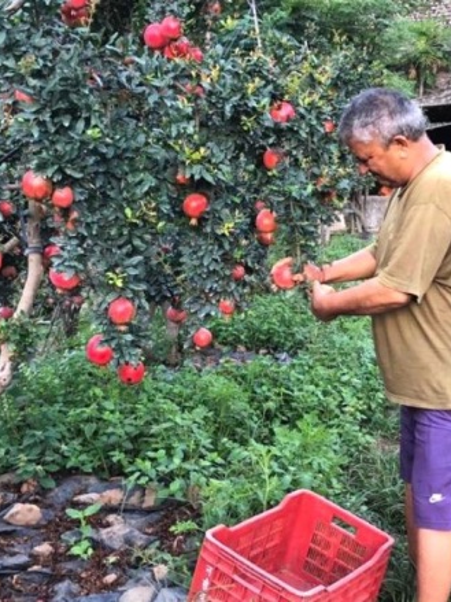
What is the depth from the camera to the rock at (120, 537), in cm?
311.5
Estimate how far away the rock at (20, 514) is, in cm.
321.5
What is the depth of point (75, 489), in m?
3.500
